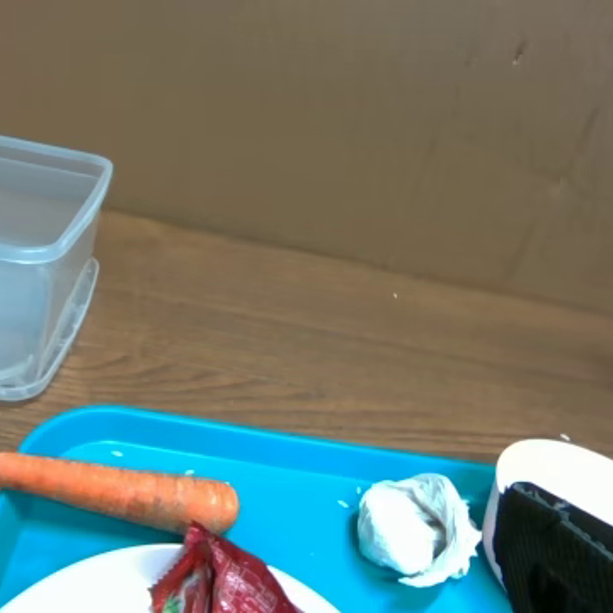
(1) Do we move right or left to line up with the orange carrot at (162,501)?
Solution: left
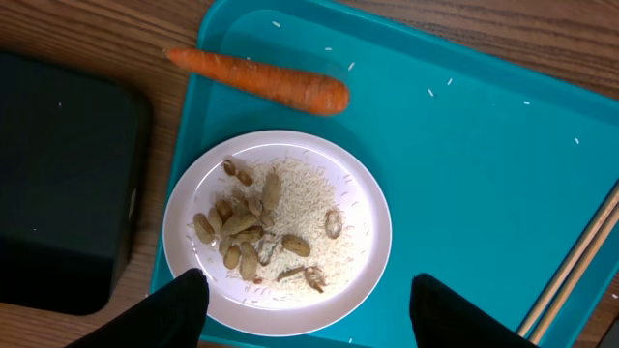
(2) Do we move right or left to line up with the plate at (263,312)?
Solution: left
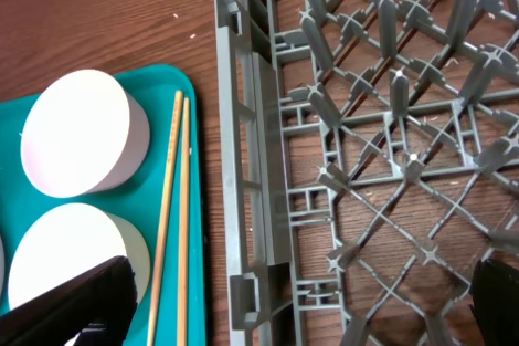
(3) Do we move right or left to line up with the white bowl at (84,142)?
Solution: left
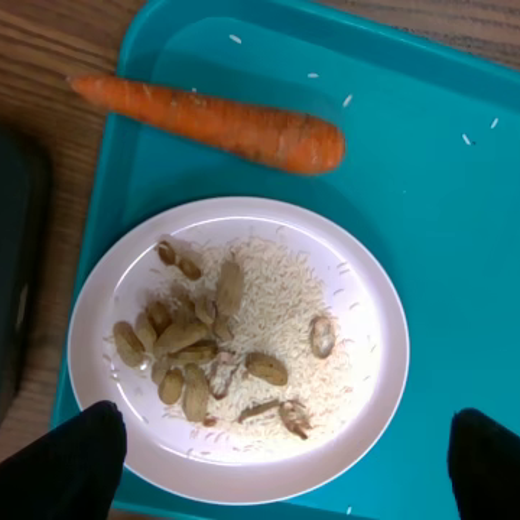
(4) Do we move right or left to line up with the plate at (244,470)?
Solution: left
